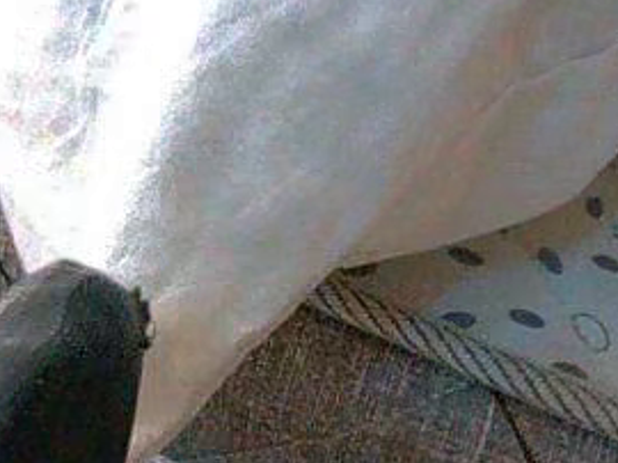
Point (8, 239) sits 22.9 centimetres from the camera.
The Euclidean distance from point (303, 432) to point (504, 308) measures 5.6 centimetres.
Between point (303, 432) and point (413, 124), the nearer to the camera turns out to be point (413, 124).
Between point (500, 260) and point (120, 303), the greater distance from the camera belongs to point (500, 260).
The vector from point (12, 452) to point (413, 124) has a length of 7.3 centimetres.
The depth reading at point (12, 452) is 6.8 centimetres.
